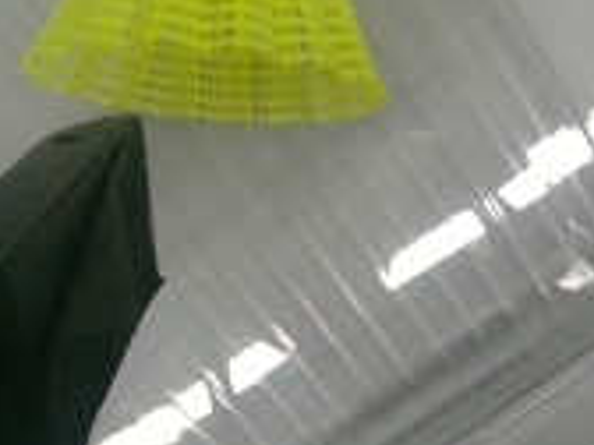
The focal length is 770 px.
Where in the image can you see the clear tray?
(472, 323)

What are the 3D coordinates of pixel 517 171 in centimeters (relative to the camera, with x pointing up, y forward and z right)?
(1.3, 19.4, 5.7)

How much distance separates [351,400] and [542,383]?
0.050m

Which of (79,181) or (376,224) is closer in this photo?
(79,181)

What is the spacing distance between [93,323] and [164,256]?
0.280 feet

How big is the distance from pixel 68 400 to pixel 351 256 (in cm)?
10.6

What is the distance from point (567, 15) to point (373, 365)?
0.105m

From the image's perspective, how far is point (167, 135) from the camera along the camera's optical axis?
0.182 meters

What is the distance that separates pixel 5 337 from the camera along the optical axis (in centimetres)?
7.8

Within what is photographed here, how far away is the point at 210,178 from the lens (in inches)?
7.20

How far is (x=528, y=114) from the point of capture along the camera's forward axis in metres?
0.195

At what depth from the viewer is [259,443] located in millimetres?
181

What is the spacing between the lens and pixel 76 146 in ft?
0.341

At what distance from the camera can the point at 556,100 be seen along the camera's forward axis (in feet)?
0.643

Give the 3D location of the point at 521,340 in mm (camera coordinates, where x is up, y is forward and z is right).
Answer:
(-30, 192, 58)

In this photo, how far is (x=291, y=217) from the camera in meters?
0.185

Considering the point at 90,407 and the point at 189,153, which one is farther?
the point at 189,153
